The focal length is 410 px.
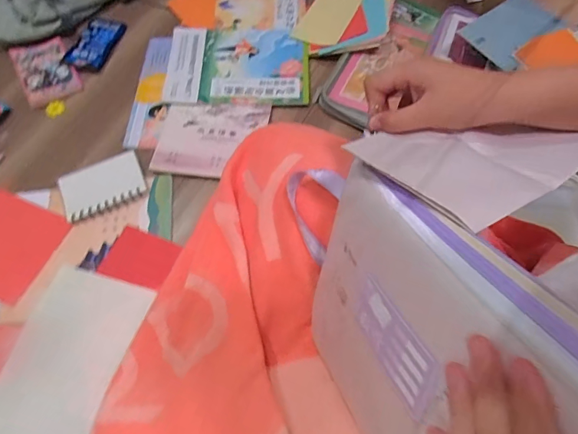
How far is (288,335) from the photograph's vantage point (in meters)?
0.444

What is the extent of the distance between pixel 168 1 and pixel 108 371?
715 mm

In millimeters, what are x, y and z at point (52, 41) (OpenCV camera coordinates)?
(-457, -339, 795)

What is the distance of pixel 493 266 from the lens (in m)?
0.229

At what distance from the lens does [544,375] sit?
6.80 inches

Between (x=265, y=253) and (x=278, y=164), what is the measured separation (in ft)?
0.347

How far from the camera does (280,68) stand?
2.452ft

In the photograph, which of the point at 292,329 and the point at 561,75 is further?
the point at 292,329

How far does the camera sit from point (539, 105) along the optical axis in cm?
34.1

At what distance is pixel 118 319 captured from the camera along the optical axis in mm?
568

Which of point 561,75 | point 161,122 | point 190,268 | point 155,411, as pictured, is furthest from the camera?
point 161,122

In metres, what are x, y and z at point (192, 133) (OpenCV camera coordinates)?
(-0.165, -0.143, 0.703)

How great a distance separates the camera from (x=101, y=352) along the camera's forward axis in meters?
0.554

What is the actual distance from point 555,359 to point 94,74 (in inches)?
33.93

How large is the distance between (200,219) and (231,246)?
6.2 cm

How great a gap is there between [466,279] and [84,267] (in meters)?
0.542

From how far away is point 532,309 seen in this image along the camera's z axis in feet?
0.654

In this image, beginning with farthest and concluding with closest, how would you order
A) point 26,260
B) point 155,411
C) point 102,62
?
1. point 102,62
2. point 26,260
3. point 155,411

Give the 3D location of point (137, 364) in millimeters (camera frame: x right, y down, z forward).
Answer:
(-166, 162, 451)

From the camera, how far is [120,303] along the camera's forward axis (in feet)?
1.886

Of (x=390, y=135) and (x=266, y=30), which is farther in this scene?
(x=266, y=30)

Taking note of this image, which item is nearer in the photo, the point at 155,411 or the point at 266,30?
the point at 155,411

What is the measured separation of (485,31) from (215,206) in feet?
1.700
